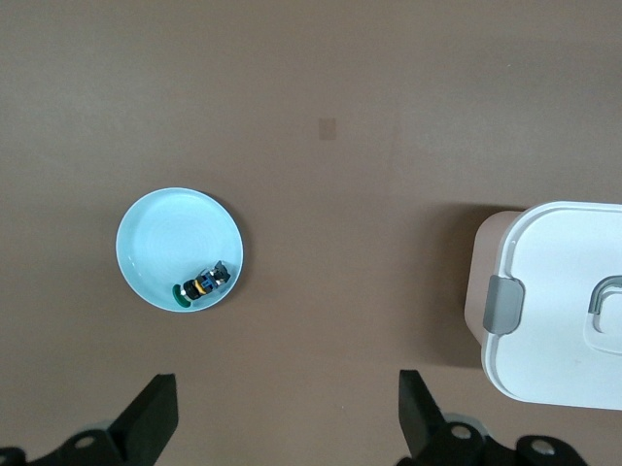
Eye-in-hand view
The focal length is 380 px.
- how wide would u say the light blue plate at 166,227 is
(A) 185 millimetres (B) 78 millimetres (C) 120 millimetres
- (A) 185 millimetres
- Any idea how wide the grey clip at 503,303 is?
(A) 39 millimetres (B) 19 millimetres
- (A) 39 millimetres
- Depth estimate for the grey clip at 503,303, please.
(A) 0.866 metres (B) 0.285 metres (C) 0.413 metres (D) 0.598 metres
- (C) 0.413 metres
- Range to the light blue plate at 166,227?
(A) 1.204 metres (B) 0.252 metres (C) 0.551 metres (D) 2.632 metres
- (C) 0.551 metres
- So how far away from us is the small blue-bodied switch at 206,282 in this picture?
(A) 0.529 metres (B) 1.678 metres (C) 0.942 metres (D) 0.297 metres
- (A) 0.529 metres
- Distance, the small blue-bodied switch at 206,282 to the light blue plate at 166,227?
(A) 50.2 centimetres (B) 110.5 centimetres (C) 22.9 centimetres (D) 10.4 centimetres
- (D) 10.4 centimetres
